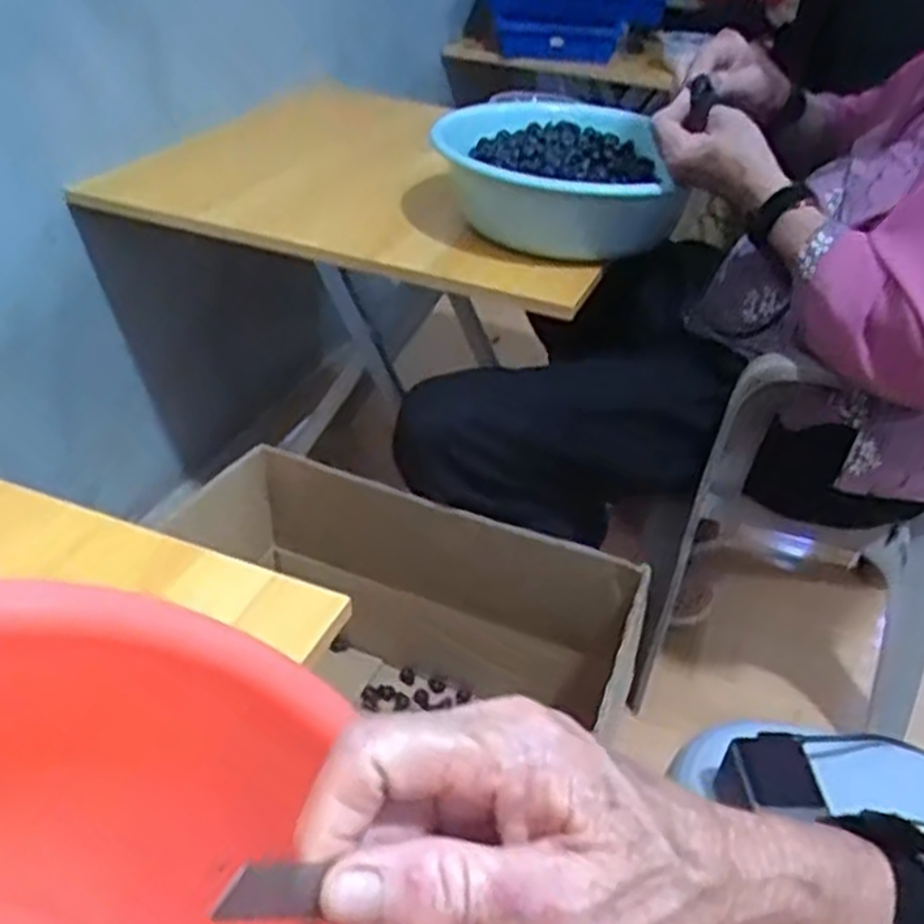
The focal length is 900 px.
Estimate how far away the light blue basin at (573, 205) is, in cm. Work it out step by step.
Opposite edges: (455, 190), (687, 192)
Physical span ~ 25.5 cm
Span in pixels = sqrt((687 - 455)**2 + (192 - 190)**2) = 232 px
Distance from the camera = focal length * physical span / span in pixels = 900 * 25.5 / 232 = 98.9 cm
